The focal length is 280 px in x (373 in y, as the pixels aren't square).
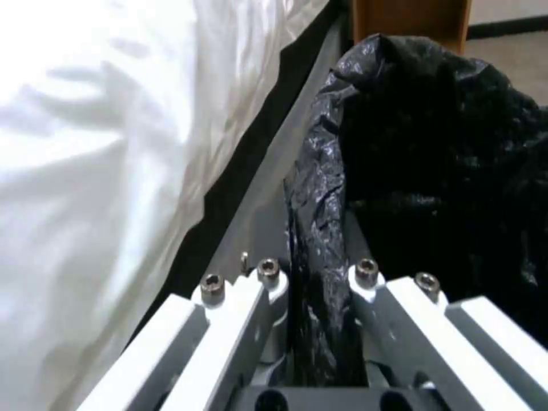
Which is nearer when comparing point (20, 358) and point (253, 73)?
point (20, 358)

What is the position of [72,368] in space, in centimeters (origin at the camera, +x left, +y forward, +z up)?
(18.4, 25.1, -11.2)

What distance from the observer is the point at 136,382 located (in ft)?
0.207

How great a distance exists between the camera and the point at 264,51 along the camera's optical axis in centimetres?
51.7

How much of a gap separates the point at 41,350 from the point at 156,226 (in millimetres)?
132

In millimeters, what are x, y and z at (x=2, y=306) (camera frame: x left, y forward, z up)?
(194, 196, -54)

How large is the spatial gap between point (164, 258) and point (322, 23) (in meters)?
0.974

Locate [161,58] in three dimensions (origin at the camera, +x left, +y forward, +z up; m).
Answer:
(0.122, 0.300, 0.119)

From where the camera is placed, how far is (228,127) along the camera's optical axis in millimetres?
440

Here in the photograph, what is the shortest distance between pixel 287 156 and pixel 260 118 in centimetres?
12.6

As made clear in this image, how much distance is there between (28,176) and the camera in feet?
0.674

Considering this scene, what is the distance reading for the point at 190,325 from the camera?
0.080 meters

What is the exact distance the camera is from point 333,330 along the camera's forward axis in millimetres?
89

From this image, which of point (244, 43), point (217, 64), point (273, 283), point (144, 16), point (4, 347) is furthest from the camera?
point (244, 43)

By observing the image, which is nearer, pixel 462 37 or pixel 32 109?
pixel 32 109

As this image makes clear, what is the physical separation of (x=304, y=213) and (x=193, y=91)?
28.2cm

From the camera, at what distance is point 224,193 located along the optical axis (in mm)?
530

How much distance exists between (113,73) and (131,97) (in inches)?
0.91

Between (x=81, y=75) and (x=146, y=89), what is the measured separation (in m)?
0.062

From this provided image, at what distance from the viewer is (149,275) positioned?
334mm

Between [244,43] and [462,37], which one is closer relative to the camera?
[244,43]

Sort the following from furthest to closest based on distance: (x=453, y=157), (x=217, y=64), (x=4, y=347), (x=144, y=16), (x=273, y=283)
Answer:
(x=217, y=64), (x=144, y=16), (x=4, y=347), (x=453, y=157), (x=273, y=283)

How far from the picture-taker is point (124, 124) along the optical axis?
10.72 inches
